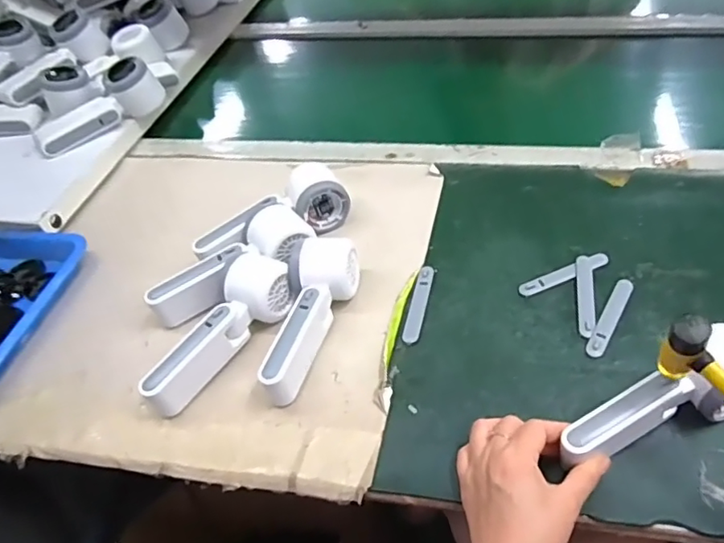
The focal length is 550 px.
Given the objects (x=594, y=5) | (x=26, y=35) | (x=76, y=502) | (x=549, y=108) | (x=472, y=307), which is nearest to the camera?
(x=472, y=307)

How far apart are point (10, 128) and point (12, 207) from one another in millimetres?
159

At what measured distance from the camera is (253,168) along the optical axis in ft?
2.36

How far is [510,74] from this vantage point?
1668mm

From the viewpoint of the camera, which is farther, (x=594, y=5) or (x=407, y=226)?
(x=594, y=5)

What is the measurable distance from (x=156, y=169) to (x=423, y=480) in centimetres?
54.0

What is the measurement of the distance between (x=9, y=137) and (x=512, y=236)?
676 millimetres

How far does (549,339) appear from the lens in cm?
47.4

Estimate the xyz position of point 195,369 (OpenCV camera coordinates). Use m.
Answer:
(-0.140, 0.086, 0.488)

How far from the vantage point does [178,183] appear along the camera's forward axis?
728 millimetres

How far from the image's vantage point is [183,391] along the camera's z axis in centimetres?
48.2

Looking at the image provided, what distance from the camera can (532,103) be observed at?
66.87 inches

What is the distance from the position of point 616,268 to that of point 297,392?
0.32m

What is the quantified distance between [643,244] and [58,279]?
23.86 inches

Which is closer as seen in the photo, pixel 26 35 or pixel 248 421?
pixel 248 421

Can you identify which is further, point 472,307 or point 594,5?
point 594,5

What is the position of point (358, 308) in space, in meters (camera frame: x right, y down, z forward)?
(-0.001, 0.037, 0.535)

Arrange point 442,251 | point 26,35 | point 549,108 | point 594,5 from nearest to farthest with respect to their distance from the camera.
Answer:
1. point 442,251
2. point 26,35
3. point 594,5
4. point 549,108

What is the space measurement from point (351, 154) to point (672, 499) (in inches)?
20.37

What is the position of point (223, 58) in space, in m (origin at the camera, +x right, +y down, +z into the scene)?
(-0.229, -0.357, 1.022)

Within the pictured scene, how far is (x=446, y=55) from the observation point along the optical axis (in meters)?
1.69

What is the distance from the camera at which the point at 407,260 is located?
0.57m

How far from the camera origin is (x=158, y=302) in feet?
1.77
